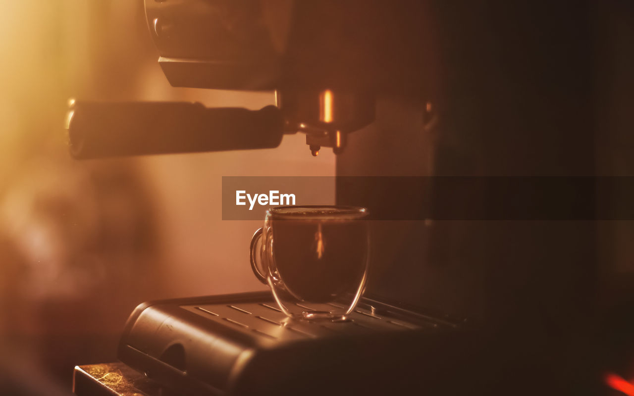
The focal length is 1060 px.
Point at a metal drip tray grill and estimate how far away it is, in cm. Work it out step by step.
Pixel: (296, 328)
Opposite edges: (181, 306), (437, 325)
Span in the image = √((437 − 181)² + (325 − 306)²) = 257 px
Real span ≈ 15.3 cm
Depth = focal length × real span ÷ span in the image = 1060 × 15.3 ÷ 257 = 63.1 cm
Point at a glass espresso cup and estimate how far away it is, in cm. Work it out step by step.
Pixel: (312, 259)
Opposite edges: (271, 208), (353, 309)
Span in the image = √((353 − 271)² + (309 − 208)²) = 130 px
Real span ≈ 7.9 cm
Depth = focal length × real span ÷ span in the image = 1060 × 7.9 ÷ 130 = 64.4 cm
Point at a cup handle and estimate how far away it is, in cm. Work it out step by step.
Pixel: (254, 255)
Opposite edges: (255, 231), (258, 280)
Span in the image = √((258 − 255)² + (280 − 231)²) = 49 px
Real span ≈ 3.2 cm
Depth = focal length × real span ÷ span in the image = 1060 × 3.2 ÷ 49 = 69.2 cm
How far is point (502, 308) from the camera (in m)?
0.632
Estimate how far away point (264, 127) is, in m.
0.654
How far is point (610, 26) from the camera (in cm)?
59.0
